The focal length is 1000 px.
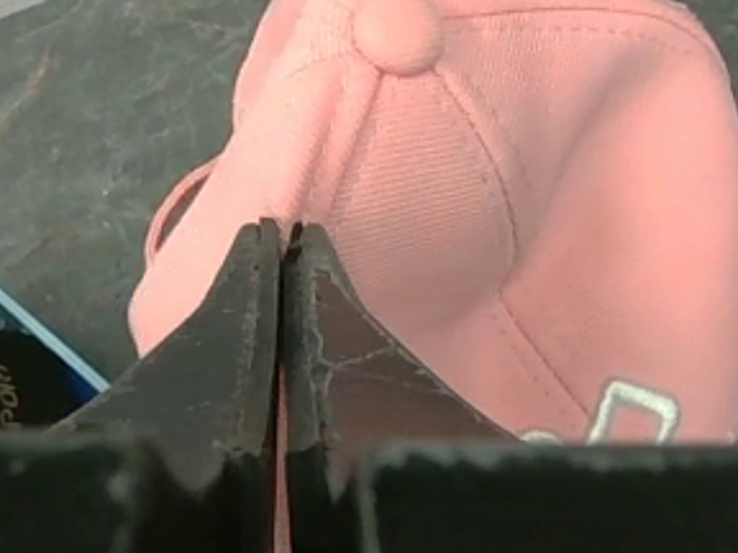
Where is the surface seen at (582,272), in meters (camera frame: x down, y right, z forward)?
(-0.001, 0.038, 0.184)

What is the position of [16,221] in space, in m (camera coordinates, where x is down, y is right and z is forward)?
(-0.037, -0.237, 0.658)

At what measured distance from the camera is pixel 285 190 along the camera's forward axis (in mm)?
147

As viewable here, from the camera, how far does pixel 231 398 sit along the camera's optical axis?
86 millimetres

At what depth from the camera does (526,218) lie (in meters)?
0.174

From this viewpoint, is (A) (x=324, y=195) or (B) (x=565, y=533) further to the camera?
(A) (x=324, y=195)

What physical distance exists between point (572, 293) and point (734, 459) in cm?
15.0

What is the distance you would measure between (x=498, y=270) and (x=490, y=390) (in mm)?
22

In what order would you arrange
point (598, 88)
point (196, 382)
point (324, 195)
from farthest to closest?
point (598, 88) > point (324, 195) > point (196, 382)

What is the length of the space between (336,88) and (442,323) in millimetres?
46

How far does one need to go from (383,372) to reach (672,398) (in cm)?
11.0

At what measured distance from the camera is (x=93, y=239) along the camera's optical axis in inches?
24.79

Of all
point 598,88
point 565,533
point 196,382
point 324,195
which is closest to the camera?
point 565,533

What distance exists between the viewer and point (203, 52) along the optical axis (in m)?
0.661

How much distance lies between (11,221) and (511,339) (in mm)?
549

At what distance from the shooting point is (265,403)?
88 mm

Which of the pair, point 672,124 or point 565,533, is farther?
point 672,124

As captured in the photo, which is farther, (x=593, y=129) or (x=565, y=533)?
(x=593, y=129)

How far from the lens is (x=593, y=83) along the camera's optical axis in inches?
6.95

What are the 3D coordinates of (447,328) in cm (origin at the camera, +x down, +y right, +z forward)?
(0.8, 1.3, 17.4)

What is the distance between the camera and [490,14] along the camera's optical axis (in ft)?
0.545

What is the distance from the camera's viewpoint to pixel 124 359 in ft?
1.924
